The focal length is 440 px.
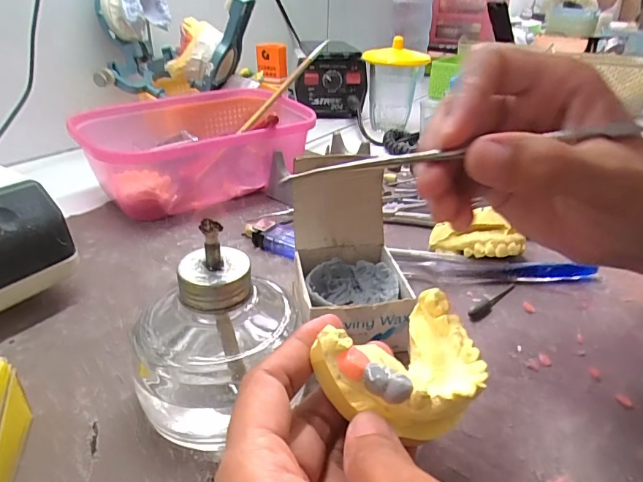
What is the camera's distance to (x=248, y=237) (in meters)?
0.33

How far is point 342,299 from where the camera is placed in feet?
0.83

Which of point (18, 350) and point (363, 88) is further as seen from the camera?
point (363, 88)

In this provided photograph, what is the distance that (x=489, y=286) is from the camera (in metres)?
0.29

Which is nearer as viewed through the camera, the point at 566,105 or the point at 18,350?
the point at 566,105

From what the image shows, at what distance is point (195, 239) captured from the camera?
12.83 inches

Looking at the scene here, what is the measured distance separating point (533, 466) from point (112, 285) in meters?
0.24

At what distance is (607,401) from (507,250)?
10.5 cm

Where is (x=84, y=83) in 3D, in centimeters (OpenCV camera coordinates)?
(-24.3, -16.1, 45.1)

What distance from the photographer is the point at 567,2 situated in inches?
73.51

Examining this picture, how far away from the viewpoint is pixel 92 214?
1.162ft

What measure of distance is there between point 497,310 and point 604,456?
0.313 ft

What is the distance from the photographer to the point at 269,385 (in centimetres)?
14.3

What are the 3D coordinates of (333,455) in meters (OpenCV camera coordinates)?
(0.004, 0.079, 0.162)

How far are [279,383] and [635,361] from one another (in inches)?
7.85

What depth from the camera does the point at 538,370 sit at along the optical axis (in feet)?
0.74

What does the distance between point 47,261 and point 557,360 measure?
278 mm

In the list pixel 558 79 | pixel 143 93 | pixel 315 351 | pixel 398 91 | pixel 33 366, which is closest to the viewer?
pixel 315 351

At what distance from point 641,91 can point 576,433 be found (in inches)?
28.56

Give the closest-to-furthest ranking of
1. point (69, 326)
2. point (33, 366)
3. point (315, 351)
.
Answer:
1. point (315, 351)
2. point (33, 366)
3. point (69, 326)

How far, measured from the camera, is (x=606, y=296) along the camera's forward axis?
11.19 inches

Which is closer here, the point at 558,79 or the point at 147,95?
the point at 558,79

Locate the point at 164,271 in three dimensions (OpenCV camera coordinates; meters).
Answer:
(-0.104, 0.020, 0.291)
